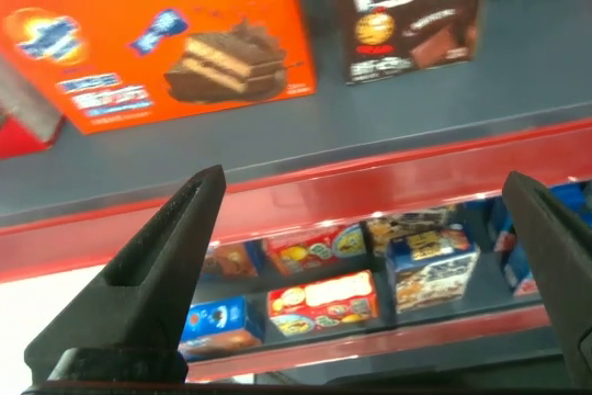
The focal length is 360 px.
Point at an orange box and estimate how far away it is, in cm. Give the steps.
Position in the image: (160, 55)
Edge pixels: (14, 66), (312, 66)
Span in pixels = 312 − 14 = 298 px
Real span ≈ 18.3 cm
Distance = focal length × real span / span in pixels = 360 × 18.3 / 298 = 22.1 cm
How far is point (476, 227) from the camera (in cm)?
59.5
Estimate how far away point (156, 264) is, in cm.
8.3
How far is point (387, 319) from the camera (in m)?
0.548
